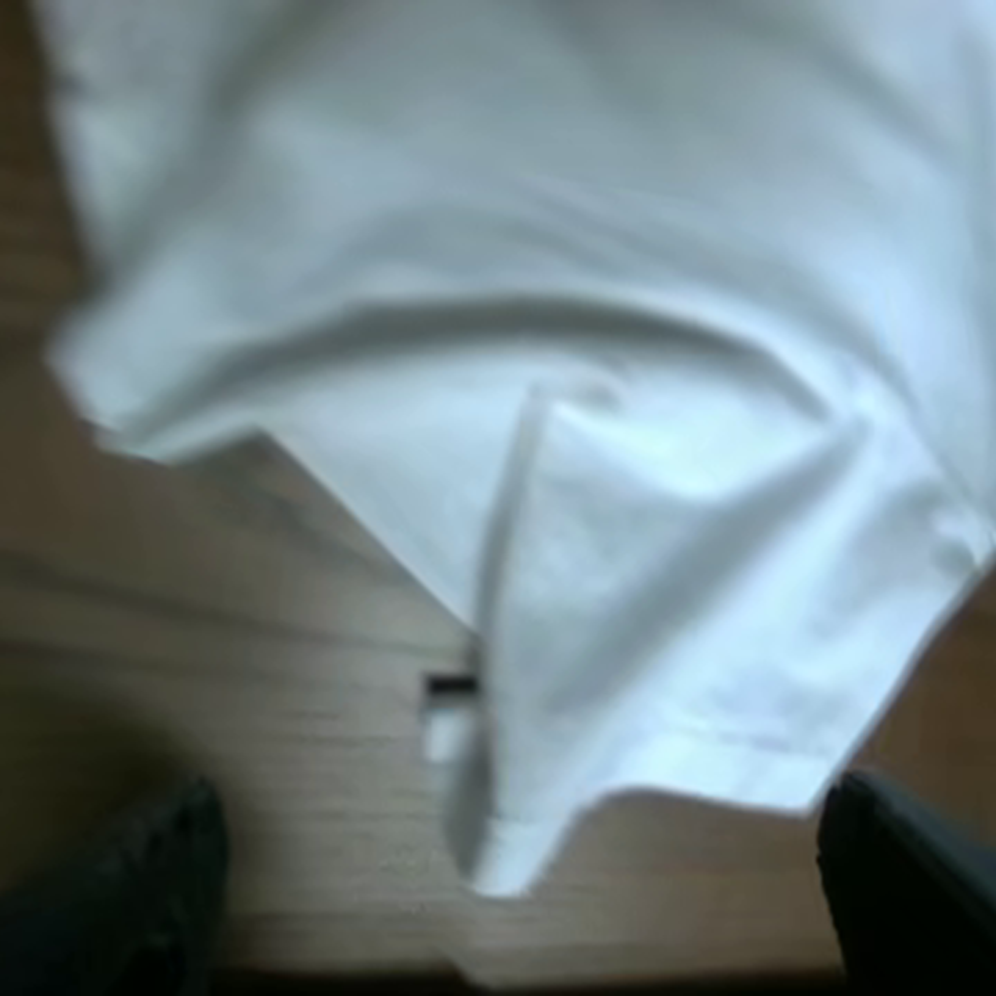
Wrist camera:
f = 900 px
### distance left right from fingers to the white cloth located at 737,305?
Right: 48 millimetres

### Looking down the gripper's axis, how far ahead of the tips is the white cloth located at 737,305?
About 131 millimetres

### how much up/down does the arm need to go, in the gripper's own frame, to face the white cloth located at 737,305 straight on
Up: 22 millimetres

